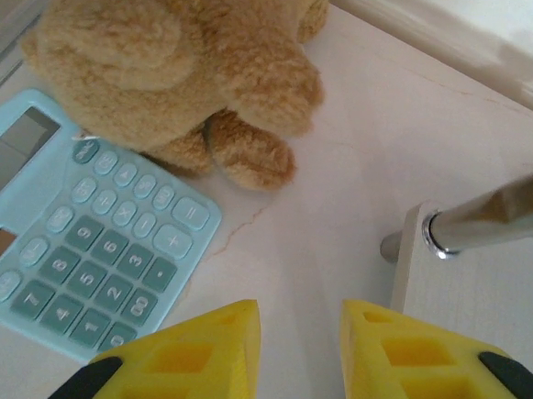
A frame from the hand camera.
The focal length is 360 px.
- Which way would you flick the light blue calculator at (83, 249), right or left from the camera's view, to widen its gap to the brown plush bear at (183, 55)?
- Left.
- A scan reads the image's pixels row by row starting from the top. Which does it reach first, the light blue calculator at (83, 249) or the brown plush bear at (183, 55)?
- The brown plush bear.
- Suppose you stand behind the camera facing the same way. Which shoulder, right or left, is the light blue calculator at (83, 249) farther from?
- Right.
